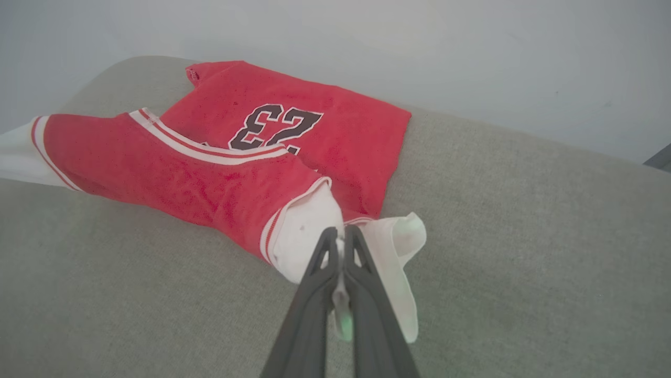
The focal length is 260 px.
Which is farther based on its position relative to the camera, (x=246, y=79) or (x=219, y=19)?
(x=219, y=19)

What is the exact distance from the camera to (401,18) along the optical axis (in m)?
0.369

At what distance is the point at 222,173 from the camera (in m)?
0.240

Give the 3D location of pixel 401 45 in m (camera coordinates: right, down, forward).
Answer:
(0.103, -0.223, 0.401)

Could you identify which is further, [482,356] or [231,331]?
[231,331]

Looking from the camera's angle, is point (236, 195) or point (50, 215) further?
point (50, 215)

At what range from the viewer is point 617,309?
18.2 cm

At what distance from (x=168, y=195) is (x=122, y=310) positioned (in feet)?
0.406

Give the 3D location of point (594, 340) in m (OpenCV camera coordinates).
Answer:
(0.185, 0.108, 0.175)

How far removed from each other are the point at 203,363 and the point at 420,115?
1.059ft

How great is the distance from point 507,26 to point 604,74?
0.470 feet

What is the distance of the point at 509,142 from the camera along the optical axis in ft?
0.877

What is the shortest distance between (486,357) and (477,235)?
90 millimetres

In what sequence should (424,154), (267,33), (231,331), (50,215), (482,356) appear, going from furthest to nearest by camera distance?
1. (267,33)
2. (50,215)
3. (424,154)
4. (231,331)
5. (482,356)

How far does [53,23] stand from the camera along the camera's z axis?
0.696m

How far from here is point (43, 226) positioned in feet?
1.037

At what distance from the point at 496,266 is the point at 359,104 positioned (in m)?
0.211

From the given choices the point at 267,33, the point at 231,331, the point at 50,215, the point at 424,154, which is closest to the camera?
the point at 231,331

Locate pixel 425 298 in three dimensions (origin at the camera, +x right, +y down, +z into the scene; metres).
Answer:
(0.070, 0.086, 0.202)

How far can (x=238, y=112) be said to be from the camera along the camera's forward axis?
12.60 inches

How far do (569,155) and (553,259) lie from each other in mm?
116

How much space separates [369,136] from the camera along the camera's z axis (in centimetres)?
28.6

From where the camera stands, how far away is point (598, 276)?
194mm
